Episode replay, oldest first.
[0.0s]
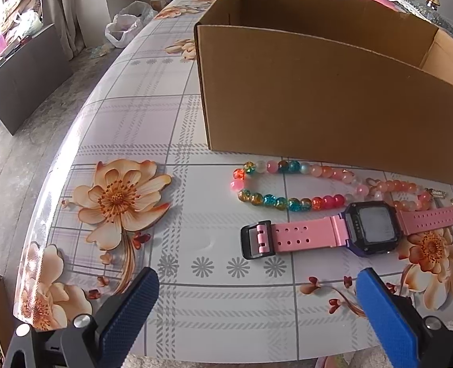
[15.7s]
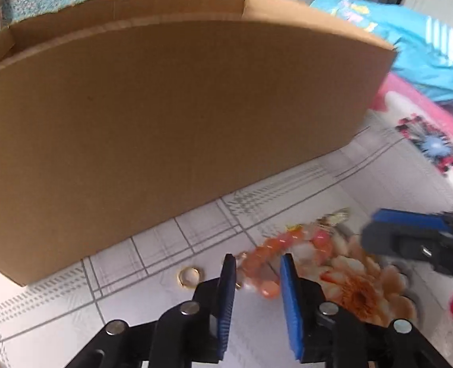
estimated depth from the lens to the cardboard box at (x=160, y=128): 0.091 m
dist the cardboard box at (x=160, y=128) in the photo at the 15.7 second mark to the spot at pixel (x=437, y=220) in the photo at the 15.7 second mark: 0.167 m
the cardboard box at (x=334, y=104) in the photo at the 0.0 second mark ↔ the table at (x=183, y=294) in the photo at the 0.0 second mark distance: 0.164 m
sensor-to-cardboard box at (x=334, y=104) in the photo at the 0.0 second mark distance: 0.147 m
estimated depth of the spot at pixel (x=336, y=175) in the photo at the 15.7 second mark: 0.194 m
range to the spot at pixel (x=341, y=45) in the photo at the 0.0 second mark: 0.109 m
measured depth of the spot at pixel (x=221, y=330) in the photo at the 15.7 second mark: 0.069 m
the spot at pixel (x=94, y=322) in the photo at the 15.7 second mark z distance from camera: 0.099 m
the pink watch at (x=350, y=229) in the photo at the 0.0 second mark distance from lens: 0.156 m
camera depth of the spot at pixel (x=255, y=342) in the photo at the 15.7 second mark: 0.105 m
